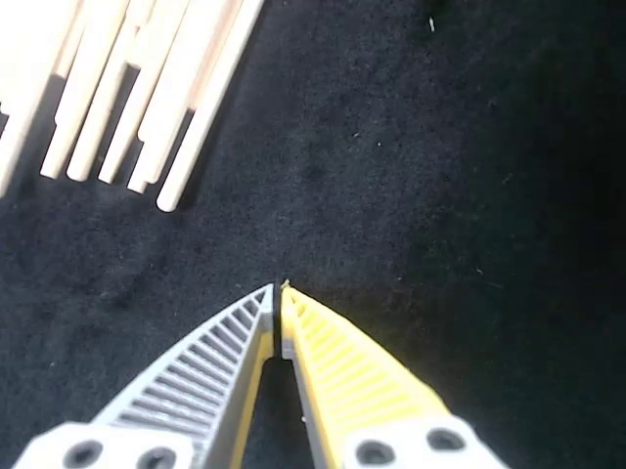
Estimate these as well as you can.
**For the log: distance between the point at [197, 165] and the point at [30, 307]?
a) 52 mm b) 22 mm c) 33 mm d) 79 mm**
d

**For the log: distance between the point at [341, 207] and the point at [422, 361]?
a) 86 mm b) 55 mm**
b

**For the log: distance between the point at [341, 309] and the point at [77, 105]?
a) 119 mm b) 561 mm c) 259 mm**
a

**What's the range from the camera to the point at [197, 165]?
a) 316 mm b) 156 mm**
b

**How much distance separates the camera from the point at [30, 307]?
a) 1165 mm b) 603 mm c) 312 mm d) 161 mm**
d

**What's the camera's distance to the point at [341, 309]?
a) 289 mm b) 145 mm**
b

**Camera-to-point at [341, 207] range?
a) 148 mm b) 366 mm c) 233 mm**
a

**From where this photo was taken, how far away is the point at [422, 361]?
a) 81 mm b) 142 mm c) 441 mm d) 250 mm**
b

